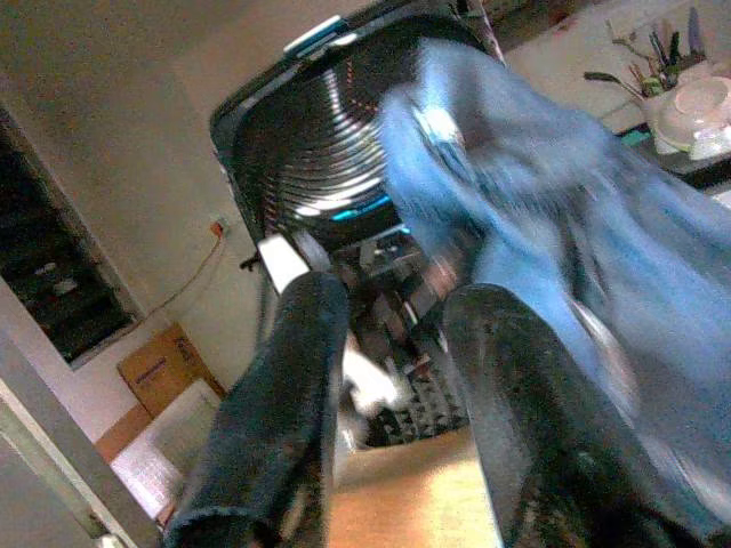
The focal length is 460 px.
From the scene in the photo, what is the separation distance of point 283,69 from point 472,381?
0.806 meters

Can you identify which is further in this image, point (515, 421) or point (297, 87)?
point (297, 87)

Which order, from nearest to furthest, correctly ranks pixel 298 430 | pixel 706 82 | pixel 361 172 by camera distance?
pixel 298 430
pixel 361 172
pixel 706 82

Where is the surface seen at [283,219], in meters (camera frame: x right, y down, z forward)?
(-0.141, -0.085, 0.817)

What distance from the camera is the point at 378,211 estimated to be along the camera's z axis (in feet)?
2.562

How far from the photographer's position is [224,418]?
61 mm

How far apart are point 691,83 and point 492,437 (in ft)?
4.598

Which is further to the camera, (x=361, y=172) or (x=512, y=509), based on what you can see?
(x=361, y=172)

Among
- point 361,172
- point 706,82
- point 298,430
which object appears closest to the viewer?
point 298,430

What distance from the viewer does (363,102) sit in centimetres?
75.9

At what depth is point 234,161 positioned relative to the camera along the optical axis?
32.80 inches

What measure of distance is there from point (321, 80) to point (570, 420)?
790mm

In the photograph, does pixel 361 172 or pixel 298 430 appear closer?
pixel 298 430

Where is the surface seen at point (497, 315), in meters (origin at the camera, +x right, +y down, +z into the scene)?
(0.024, 0.008, 0.083)

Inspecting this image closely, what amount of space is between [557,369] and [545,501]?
18mm

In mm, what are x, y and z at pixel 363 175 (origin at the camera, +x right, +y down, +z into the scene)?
(0, -155, 775)

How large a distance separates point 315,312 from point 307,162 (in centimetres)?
74.0

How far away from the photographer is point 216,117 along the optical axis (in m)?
0.829

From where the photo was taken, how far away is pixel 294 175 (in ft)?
2.627

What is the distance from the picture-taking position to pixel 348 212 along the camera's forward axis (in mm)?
791

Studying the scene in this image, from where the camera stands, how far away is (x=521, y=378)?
0.227ft

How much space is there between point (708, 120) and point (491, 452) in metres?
1.274

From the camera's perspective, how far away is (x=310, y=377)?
6.6 cm
